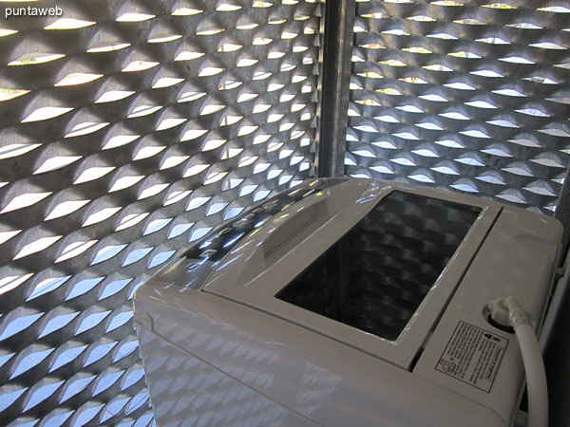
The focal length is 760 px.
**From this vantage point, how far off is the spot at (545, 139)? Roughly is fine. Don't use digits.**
five feet

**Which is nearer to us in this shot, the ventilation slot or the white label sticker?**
the white label sticker

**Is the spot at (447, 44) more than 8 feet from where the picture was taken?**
no

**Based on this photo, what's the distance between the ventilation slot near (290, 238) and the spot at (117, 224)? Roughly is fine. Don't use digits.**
one foot

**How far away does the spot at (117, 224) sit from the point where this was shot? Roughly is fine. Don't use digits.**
four feet

